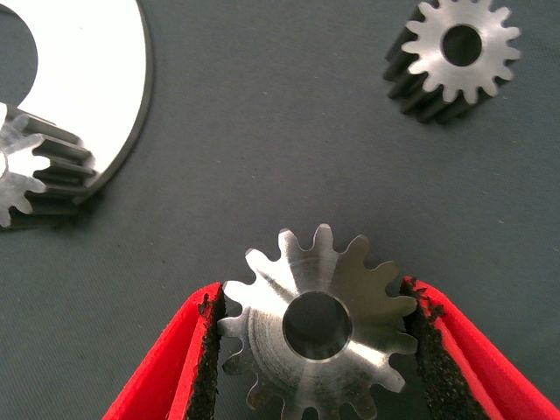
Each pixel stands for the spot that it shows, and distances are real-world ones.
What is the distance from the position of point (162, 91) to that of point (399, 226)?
0.115 meters

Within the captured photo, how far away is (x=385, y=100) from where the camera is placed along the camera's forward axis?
0.144 m

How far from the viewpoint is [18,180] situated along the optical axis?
0.355 ft

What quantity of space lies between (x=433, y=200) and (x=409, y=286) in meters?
0.066

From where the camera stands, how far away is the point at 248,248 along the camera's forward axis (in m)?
0.137

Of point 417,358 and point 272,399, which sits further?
point 272,399

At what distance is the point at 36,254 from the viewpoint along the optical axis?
136mm

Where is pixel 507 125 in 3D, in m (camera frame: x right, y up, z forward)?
(0.095, 0.034, 0.142)

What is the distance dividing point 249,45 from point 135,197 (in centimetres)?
8.0

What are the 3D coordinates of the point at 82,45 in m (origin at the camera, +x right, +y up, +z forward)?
(-0.084, 0.067, 0.138)

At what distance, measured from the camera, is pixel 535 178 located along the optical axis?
141 mm

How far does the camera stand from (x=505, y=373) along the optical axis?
2.44 inches

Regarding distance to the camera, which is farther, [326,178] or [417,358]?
[326,178]

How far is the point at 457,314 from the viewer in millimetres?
75

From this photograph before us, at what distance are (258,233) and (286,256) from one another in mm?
58

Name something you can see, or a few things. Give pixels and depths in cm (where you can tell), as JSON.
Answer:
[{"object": "smaller gear", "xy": [454, 54], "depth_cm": 12.9}, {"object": "larger gear", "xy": [319, 336]}]

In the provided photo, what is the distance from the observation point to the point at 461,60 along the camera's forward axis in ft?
0.419
